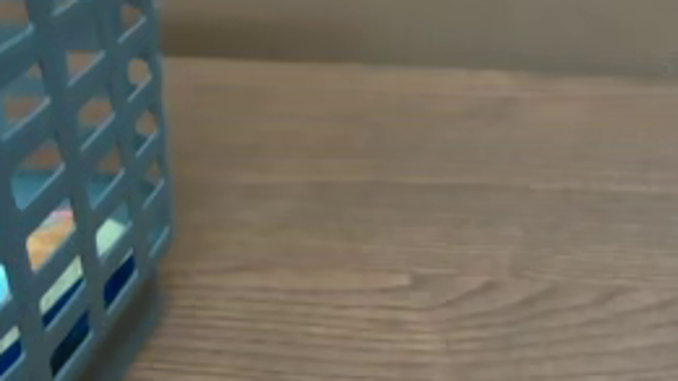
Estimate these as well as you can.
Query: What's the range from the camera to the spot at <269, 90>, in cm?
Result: Estimated at 61.3cm.
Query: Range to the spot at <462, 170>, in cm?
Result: 49.1cm, roughly.
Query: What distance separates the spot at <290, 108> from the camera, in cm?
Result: It's roughly 58.4cm from the lens.
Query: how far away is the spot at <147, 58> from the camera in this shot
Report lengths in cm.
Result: Estimated at 33.6cm.
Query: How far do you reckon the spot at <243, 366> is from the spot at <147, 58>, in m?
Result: Close to 0.129m.
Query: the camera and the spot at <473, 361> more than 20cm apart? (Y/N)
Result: Y
